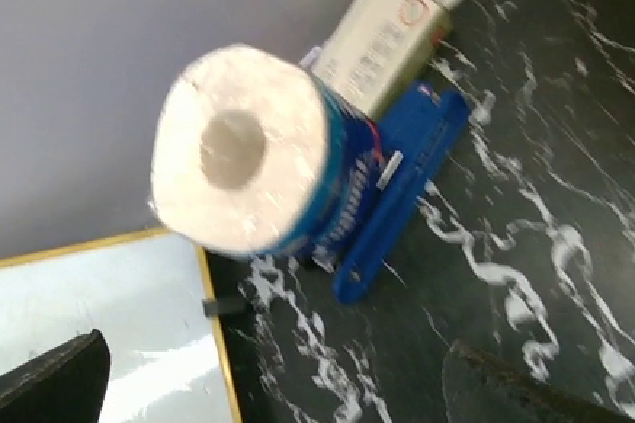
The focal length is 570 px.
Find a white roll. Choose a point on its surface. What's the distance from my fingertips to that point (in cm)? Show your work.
Where the fingertips would meet: at (271, 354), depth ≈ 14.9 cm
White roll: at (241, 143), depth ≈ 29.6 cm
Ahead = object depth − fingertip depth = 29.6 − 14.9 = 14.7 cm
Right of the fingertips ≈ -1.7 cm
Down from the fingertips ≈ -9.1 cm
Distance = √(ahead² + right² + down²) = √(14.7² + (-1.7)² + (-9.1)²) = 17.4 cm
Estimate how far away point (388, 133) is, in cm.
37.5
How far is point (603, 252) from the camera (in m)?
0.34
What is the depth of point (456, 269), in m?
0.38
